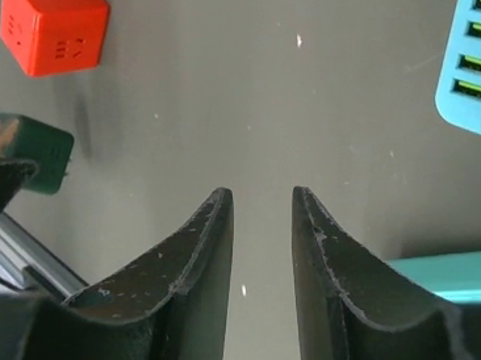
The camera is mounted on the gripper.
In the displayed image, does the red cube socket seen at column 54, row 16 lie down or up relative to the dark green cube plug seen at column 7, row 135? Format: JSON -> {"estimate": "up"}
For alignment with the gripper, which side of the frame should the red cube socket seen at column 54, row 16 be shifted toward? Format: JSON -> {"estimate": "right"}
gripper left or right of the dark green cube plug seen at column 7, row 135? Format: JSON -> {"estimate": "right"}
